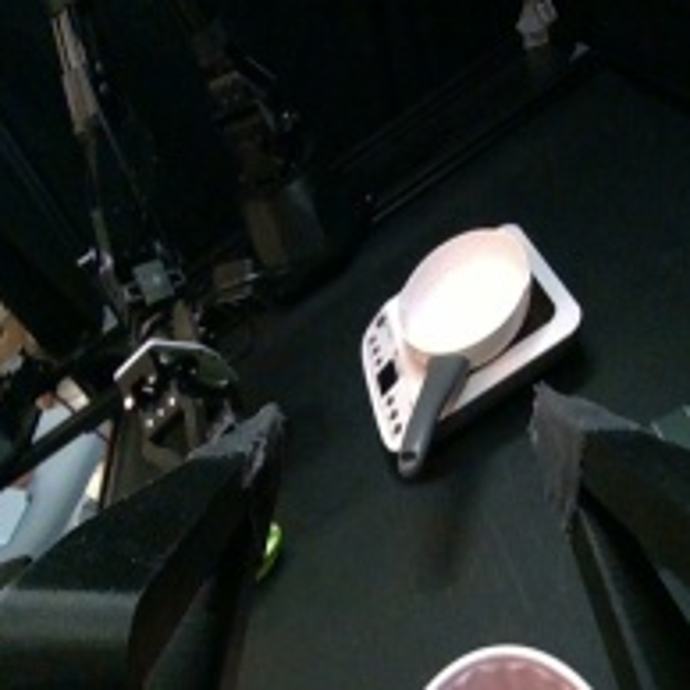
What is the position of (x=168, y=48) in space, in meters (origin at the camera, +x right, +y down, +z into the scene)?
(-0.245, -0.311, 0.800)

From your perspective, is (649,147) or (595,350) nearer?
(595,350)

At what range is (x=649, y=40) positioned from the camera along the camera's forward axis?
0.642m

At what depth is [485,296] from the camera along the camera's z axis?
1.551 ft

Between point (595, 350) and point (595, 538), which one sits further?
point (595, 350)

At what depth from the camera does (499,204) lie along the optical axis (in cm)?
66.3

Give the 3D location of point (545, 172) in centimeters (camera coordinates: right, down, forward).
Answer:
(24.1, -15.5, 65.7)

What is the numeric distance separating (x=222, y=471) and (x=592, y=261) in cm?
50.0

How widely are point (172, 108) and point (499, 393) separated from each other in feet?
1.994

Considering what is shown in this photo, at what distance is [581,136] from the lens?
2.198 ft

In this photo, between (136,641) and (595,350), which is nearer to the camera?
(136,641)

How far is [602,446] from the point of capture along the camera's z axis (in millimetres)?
107

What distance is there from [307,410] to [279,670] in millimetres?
218

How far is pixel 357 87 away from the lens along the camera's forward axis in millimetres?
860

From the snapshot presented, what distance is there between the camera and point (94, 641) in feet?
0.237

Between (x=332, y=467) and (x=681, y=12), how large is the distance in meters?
0.515

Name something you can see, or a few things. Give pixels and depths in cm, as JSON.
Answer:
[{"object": "pan", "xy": [471, 311], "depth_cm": 47.0}]

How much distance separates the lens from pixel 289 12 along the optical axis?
0.802 metres
